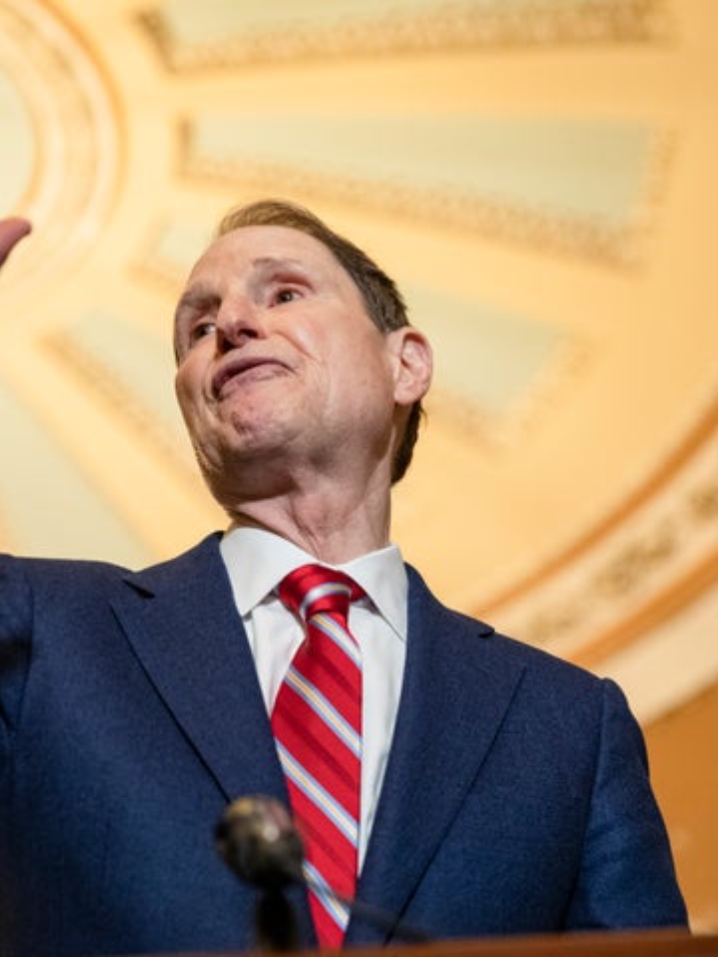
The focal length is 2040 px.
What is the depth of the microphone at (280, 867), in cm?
128.3
